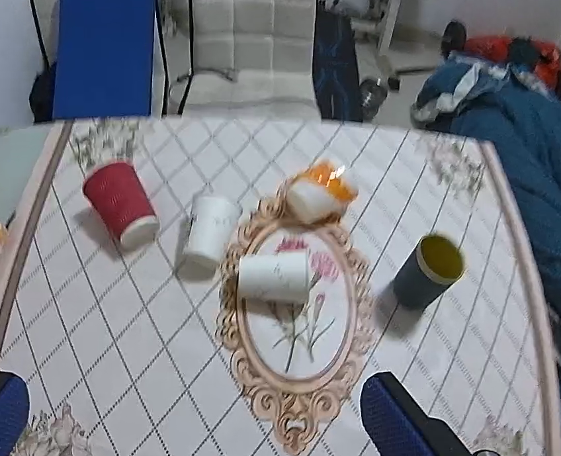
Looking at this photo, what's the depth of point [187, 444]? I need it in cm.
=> 42.6cm
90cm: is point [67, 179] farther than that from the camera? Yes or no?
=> no
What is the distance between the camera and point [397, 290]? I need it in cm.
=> 55.9cm
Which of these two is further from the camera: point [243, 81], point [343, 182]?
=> point [243, 81]
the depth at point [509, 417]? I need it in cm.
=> 49.0cm
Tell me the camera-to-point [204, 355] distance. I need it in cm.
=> 49.1cm
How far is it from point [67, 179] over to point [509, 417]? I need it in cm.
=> 80.7cm
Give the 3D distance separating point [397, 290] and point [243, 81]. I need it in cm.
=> 95.1cm
